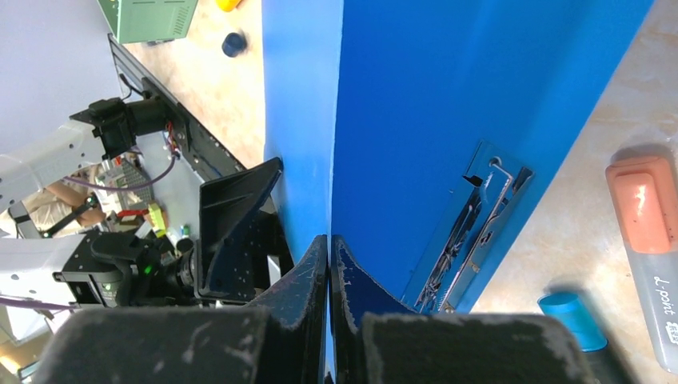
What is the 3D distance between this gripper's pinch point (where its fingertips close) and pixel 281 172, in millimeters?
164

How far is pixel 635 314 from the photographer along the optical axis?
0.196 metres

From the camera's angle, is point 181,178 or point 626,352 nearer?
point 626,352

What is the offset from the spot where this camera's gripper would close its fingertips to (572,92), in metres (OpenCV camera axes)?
(0.125, -0.073, 0.028)

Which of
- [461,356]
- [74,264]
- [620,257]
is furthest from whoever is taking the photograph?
[74,264]

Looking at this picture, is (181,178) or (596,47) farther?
(181,178)

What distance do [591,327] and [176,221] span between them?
3.102 ft

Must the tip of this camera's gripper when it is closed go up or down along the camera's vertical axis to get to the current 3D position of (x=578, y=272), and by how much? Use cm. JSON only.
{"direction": "down", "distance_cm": 2.8}

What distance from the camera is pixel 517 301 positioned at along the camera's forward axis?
0.822 feet

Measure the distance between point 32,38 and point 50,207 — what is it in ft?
1.916

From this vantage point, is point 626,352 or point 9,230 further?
point 9,230

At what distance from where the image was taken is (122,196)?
1431 millimetres

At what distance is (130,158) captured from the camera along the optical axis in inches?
40.44

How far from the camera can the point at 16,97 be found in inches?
29.15

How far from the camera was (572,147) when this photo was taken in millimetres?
190

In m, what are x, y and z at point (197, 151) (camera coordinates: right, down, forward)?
(-0.257, -0.077, 0.622)

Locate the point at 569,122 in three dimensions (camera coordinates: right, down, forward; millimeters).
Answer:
(123, -39, 183)

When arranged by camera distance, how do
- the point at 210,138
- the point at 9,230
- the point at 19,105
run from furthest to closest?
the point at 9,230
the point at 19,105
the point at 210,138

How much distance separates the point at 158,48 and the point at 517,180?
620 millimetres

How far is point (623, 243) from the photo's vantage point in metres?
0.188

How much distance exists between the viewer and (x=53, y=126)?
817 mm

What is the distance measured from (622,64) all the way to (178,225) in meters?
0.976

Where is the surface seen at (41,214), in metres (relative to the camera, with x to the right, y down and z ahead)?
(-0.847, 0.058, 0.970)

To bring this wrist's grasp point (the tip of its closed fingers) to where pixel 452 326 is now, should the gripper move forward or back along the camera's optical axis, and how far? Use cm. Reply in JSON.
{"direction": "back", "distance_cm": 11.6}

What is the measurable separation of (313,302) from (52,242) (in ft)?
1.356

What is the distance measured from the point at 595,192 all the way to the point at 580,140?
30 millimetres

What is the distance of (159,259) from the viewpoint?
37.1 cm
